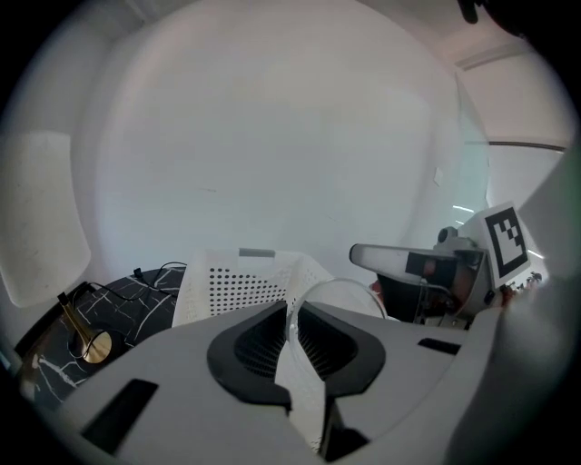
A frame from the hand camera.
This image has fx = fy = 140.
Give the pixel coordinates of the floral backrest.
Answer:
floral backrest not found
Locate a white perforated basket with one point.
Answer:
(x=231, y=278)
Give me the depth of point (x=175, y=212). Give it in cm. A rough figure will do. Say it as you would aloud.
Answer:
forty-two centimetres
